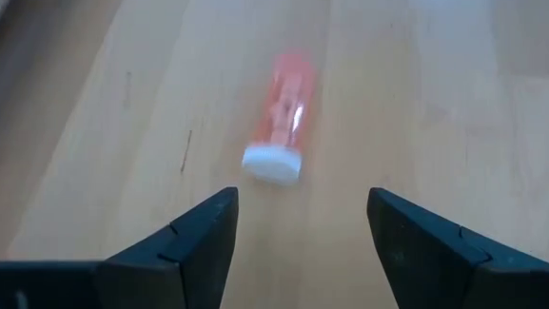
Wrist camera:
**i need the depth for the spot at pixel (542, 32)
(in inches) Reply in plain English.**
From the viewpoint of this photo, the spot at pixel (542, 32) is 7.7 inches away.

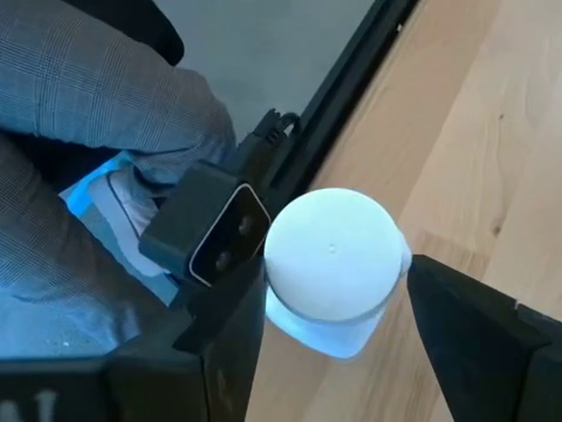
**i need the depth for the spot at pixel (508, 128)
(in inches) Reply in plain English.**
From the viewpoint of this photo, the spot at pixel (508, 128) is 7.7 inches away.

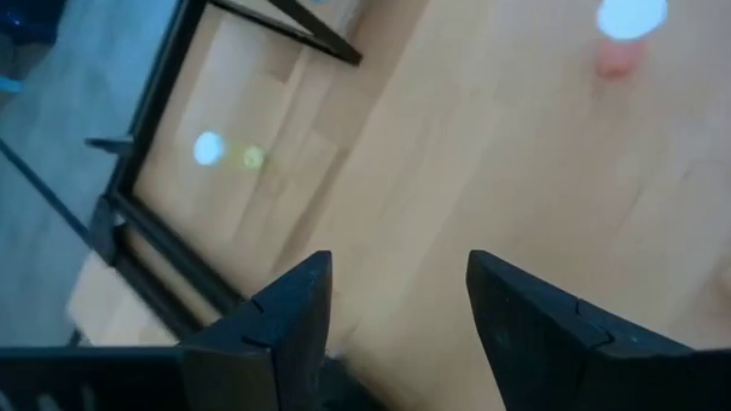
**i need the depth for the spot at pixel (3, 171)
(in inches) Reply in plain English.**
From the viewpoint of this photo, the spot at pixel (3, 171) is 89.4 inches away.

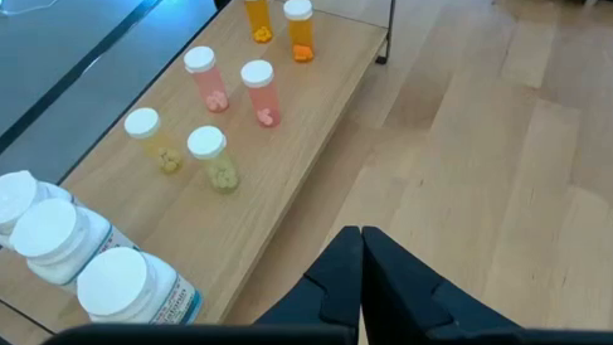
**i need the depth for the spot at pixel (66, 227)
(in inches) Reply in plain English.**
From the viewpoint of this photo, the spot at pixel (66, 227) is 10.1 inches away.

